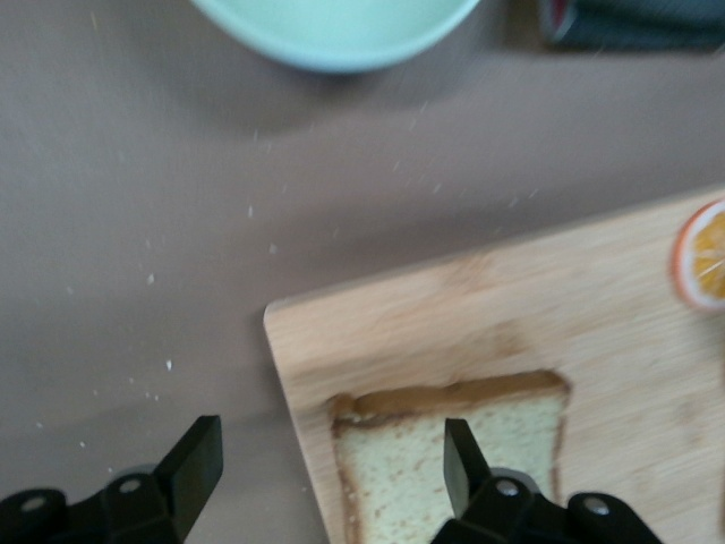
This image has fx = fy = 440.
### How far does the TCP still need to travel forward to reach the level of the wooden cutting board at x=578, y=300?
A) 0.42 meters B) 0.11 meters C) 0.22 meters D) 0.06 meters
D)

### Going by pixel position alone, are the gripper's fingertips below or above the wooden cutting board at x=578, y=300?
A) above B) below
B)

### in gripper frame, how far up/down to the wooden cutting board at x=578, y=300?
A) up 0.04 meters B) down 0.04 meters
A)

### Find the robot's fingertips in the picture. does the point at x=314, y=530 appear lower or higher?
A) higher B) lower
B)

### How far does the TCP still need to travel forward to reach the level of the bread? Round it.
0.03 meters

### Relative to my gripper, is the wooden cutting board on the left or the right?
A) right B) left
A)

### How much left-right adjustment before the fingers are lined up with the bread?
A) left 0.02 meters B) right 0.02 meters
B)

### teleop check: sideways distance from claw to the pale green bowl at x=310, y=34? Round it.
Left 0.01 meters

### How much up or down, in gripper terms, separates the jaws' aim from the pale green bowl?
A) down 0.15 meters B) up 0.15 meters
B)

